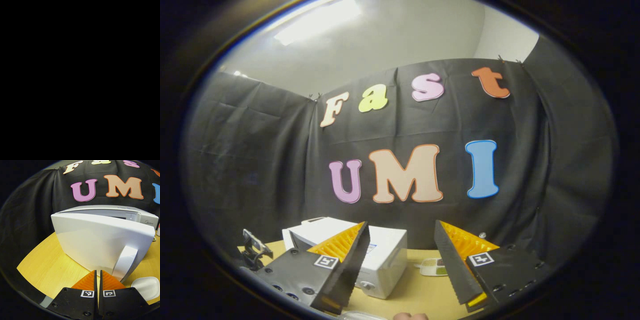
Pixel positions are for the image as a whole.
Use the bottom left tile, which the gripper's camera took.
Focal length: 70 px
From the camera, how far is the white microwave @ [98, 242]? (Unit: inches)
5.2

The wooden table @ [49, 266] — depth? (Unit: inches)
12.8

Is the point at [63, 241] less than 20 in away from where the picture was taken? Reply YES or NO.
YES

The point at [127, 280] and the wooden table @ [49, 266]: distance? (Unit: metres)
0.360

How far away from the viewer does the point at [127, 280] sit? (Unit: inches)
6.9

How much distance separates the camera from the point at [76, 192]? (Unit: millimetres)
577

